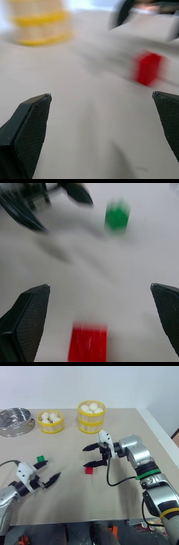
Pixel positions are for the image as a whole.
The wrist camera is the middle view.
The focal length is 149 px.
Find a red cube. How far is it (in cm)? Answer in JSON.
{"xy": [87, 346], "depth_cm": 12.9}
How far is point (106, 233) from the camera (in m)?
0.285
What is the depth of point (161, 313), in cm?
8.9
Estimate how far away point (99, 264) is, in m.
0.234
